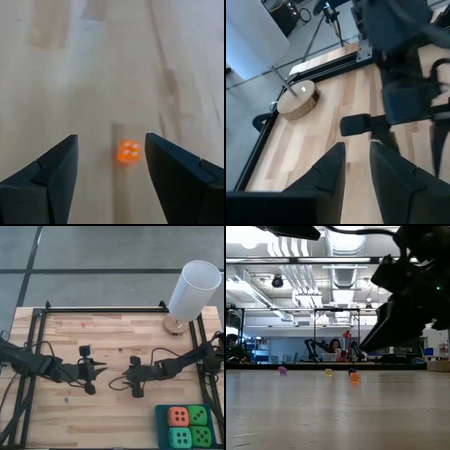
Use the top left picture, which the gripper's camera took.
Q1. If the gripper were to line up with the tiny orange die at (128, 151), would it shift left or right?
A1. That's right.

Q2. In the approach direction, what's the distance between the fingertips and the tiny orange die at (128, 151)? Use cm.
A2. Roughly 3.7 cm.

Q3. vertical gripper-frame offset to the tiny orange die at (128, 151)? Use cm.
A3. Approximately 2.7 cm down.

